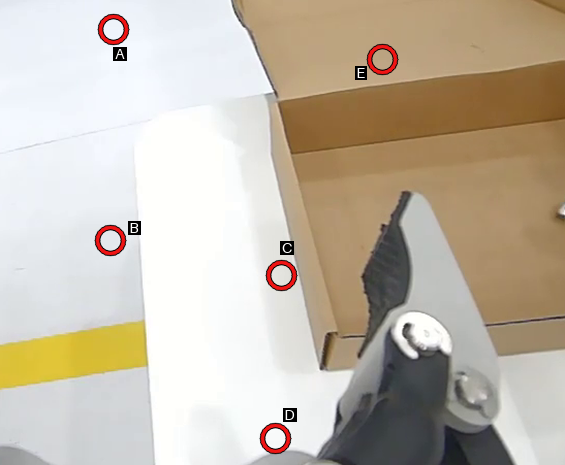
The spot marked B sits 117.4 centimetres from the camera.
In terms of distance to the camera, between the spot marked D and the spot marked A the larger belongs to the spot marked A.
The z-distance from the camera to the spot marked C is 42.3 centimetres.
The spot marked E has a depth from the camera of 49.2 centimetres.
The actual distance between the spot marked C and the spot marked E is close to 23.1 centimetres.
